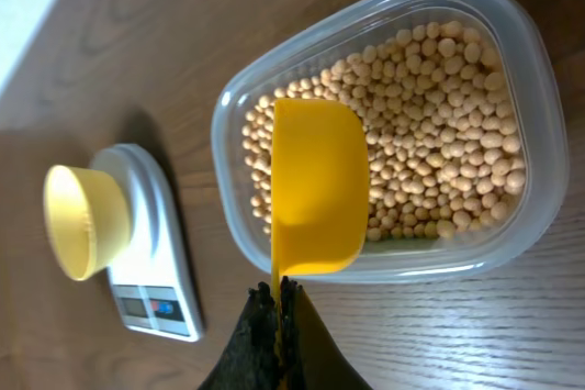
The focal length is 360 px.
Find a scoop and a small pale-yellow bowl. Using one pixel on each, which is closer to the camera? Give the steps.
Scoop: at (321, 155), depth ≈ 10.5 cm
Small pale-yellow bowl: at (69, 214), depth ≈ 40.8 cm
Compare the depths: 10.5 < 40.8
Closer: scoop
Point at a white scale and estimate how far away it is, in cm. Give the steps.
Pixel: (147, 273)
Edge pixels: (120, 144), (163, 335)
Apparent size = √((163 - 120)² + (335 - 144)²) = 196 px
Physical size ≈ 21.6 cm
Depth = focal length · physical size / apparent size = 360 · 21.6 / 196 = 39.7 cm
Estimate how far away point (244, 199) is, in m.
0.216
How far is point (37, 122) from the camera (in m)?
0.630
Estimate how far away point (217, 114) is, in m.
0.210
